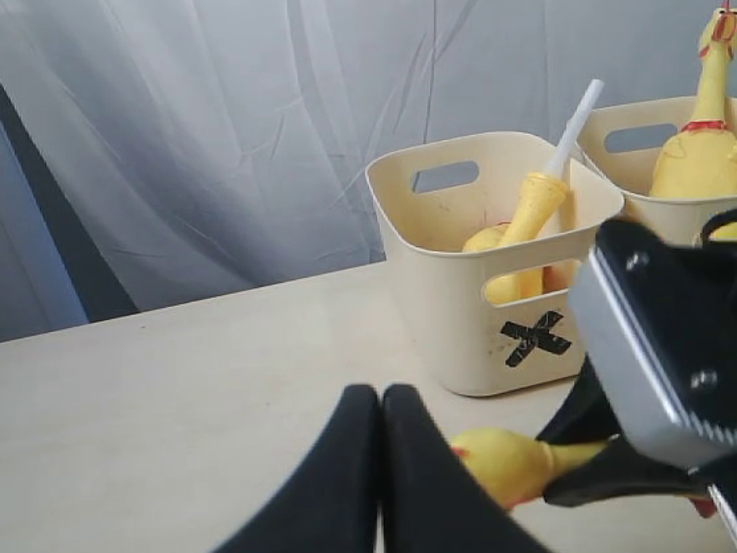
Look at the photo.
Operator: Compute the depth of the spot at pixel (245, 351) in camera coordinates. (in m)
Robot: 0.659 metres
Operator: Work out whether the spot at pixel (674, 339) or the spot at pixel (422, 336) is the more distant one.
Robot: the spot at pixel (422, 336)
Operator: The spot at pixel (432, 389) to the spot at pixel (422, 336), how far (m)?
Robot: 0.049 metres
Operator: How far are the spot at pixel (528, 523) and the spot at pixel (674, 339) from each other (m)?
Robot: 0.279 metres
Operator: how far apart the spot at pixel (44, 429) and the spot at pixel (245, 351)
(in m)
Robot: 0.190 metres
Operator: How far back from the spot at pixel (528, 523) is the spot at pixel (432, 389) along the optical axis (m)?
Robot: 0.128 metres
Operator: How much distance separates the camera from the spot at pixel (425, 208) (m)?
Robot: 0.696 metres
